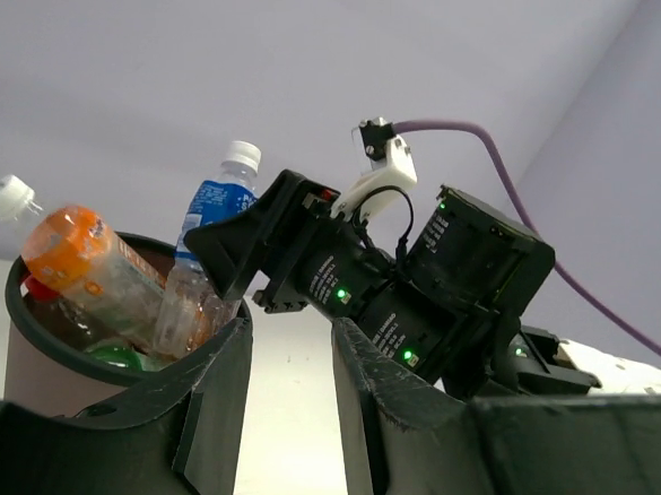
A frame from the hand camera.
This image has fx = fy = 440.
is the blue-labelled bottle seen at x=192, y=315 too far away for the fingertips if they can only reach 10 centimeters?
Yes
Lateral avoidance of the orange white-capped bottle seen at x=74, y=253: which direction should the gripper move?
Right
